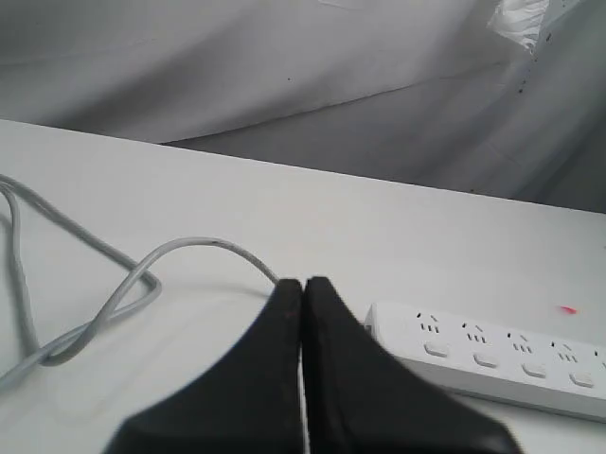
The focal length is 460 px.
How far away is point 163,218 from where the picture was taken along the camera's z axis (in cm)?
50.4

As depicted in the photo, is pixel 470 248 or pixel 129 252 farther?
pixel 470 248

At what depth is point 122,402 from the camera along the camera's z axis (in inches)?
12.25

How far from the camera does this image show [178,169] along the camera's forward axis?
0.609 m

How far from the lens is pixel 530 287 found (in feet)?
1.802

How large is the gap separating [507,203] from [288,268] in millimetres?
451

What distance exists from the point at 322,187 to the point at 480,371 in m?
0.351

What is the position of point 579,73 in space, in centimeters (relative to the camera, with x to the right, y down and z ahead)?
(57.5, -27.5, 97.4)

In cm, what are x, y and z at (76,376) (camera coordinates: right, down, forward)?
(-15.3, 11.6, 32.0)

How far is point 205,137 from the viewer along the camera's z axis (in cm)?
91.5

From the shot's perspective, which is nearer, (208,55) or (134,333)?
(134,333)

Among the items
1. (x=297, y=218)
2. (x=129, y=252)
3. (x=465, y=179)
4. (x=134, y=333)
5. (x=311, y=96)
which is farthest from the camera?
(x=465, y=179)

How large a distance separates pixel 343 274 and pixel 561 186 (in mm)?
840

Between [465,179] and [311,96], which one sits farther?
[465,179]

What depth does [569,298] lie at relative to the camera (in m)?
0.545

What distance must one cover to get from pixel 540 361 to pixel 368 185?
0.360 m

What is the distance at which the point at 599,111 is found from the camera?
1.021 metres

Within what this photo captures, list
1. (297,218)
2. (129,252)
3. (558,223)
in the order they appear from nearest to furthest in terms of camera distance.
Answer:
1. (129,252)
2. (297,218)
3. (558,223)

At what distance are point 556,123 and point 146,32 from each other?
33.63 inches

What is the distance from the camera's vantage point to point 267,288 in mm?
442

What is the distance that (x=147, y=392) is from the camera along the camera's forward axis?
1.057 ft

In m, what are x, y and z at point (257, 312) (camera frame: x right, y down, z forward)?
(-0.039, 0.094, 0.411)

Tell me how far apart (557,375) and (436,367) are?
0.355 ft
